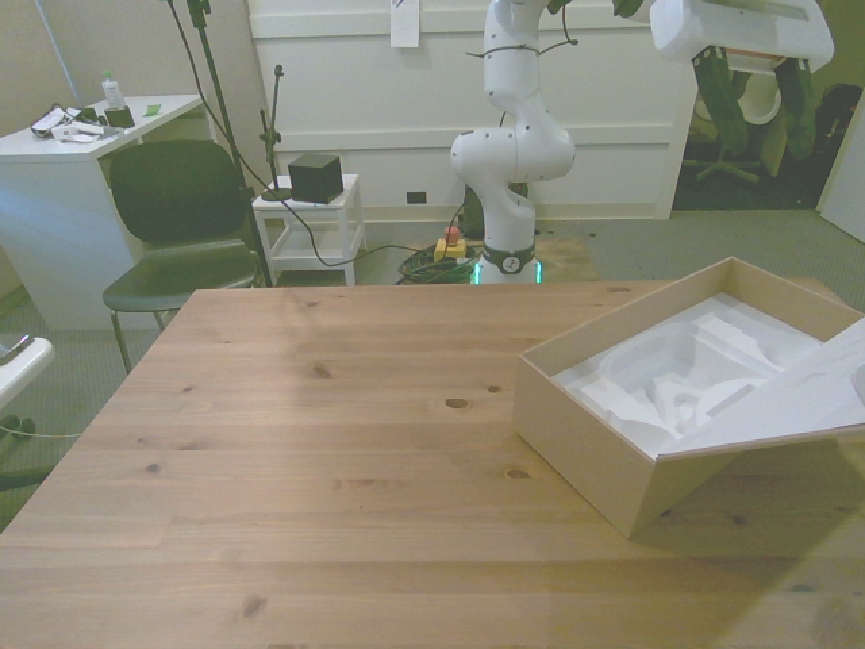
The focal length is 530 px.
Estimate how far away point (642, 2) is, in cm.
61.2
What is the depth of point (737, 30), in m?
0.498
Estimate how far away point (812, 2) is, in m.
0.541
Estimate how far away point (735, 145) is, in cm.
49.3
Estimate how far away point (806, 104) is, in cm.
51.9
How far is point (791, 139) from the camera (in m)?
0.531
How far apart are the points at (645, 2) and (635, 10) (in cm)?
1.5
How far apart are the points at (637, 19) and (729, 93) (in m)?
0.221
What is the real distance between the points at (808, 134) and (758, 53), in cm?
9.5
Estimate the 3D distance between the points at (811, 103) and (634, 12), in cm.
22.9
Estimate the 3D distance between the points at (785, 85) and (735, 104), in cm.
9.7
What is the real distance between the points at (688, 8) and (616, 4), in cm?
19.1
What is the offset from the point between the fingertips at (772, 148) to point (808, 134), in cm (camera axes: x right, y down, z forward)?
3.9, -1.5, 0.6
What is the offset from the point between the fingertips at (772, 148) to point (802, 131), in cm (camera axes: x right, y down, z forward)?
3.7, -2.0, 1.2
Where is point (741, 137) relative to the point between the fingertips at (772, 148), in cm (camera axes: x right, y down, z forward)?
-4.3, -0.2, -2.3
